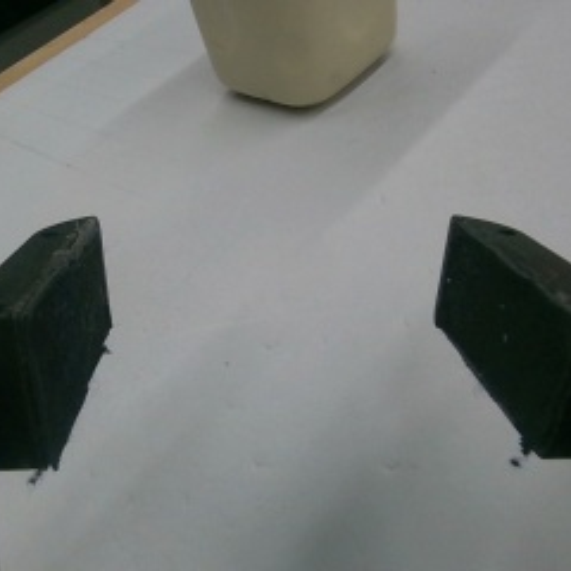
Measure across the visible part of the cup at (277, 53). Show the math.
True size ≈ 9.1 cm
Opposite edges: (208, 53), (386, 53)
Apparent size = 386 - 208 = 178 px
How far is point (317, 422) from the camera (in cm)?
15.0
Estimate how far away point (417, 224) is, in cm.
19.1
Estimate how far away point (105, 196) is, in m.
0.256
